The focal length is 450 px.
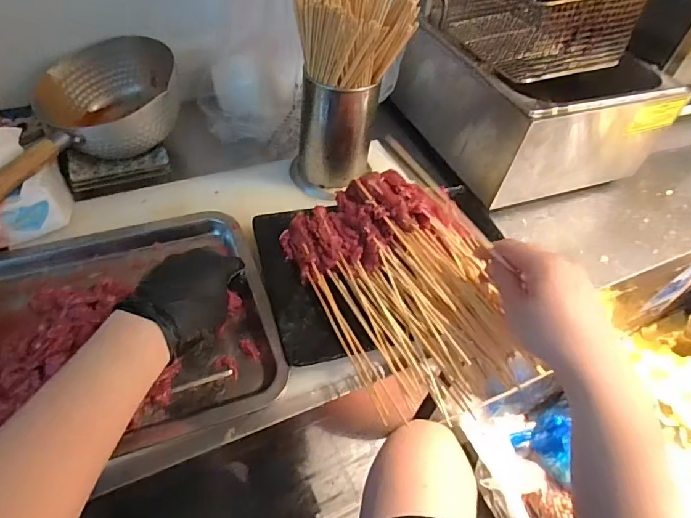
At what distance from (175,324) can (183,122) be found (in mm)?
459

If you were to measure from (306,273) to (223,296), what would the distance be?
0.368ft

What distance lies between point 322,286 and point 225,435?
17.7 cm

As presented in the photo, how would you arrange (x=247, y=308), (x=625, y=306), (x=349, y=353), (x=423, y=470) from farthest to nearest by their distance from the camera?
(x=625, y=306) > (x=423, y=470) > (x=247, y=308) > (x=349, y=353)

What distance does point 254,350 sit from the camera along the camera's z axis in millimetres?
462

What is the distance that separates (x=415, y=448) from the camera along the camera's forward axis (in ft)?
2.178

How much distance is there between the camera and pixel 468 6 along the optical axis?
69.2cm

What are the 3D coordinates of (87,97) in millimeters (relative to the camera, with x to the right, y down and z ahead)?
(-391, -244, 640)

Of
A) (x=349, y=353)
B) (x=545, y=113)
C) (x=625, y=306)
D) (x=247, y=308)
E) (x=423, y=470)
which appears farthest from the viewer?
(x=625, y=306)

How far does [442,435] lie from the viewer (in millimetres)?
695

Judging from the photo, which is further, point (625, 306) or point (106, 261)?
point (625, 306)

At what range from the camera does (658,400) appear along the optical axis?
87.7 cm

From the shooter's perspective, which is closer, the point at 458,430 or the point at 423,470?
the point at 423,470

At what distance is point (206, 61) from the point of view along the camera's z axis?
0.685 metres

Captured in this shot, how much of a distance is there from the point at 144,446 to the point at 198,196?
33.0 centimetres

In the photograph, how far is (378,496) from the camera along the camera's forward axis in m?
0.637

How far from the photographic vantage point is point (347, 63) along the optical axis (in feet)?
1.598

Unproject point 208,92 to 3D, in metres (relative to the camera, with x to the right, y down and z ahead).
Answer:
(-0.224, -0.269, 0.701)

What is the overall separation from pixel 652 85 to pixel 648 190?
18.6 centimetres

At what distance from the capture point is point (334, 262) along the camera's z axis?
0.502m

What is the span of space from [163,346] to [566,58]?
0.602 m

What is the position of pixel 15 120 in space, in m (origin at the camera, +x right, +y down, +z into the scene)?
(-0.504, -0.211, 0.635)

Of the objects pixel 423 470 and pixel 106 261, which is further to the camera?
pixel 423 470
